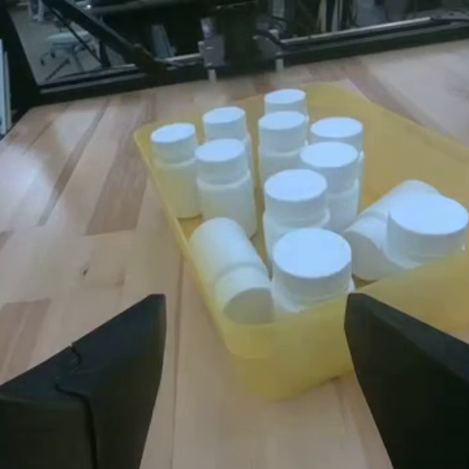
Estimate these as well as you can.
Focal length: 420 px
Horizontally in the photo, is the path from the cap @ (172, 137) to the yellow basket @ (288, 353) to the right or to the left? right
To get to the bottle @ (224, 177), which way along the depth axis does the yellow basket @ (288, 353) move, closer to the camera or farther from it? farther
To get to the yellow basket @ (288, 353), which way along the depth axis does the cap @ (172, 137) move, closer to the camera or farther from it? closer
